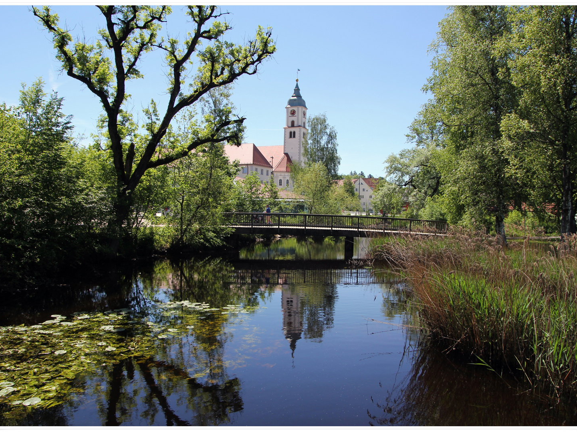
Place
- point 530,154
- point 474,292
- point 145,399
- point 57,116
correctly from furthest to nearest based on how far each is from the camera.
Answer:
point 530,154, point 57,116, point 474,292, point 145,399

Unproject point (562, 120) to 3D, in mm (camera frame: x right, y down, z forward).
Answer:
(9465, -3310, 13611)

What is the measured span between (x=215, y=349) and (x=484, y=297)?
416 cm

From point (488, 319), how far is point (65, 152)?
13146mm

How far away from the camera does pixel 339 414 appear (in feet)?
14.9

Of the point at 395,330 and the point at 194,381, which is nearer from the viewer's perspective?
the point at 194,381

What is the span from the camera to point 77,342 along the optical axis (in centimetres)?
655

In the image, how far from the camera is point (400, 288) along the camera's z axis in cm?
1166

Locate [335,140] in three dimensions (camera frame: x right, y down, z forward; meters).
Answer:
(5.69, -9.22, 47.92)

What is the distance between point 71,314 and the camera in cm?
838

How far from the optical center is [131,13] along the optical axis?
1427cm

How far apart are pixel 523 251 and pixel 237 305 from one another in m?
6.30

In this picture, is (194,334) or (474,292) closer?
(474,292)

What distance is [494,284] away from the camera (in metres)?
5.69

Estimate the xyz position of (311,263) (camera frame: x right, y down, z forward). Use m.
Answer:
(1.11, 2.22, 18.80)

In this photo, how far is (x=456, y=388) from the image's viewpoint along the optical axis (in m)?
5.12

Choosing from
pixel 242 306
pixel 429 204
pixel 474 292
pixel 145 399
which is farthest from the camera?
pixel 429 204

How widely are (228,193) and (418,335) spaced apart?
45.9ft

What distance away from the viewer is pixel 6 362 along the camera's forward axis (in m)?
5.65

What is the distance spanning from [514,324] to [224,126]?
14943 millimetres

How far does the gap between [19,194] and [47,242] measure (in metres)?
1.45

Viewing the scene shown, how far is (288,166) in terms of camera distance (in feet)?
237

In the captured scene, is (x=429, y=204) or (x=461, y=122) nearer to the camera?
(x=461, y=122)
